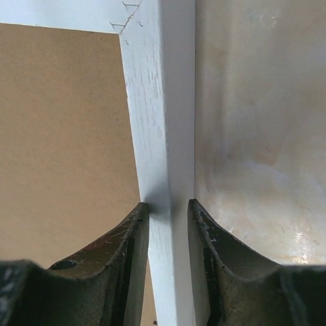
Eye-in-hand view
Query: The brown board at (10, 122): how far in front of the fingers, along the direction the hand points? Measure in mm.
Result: 82mm
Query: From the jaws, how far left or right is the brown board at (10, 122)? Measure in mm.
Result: left: 117mm
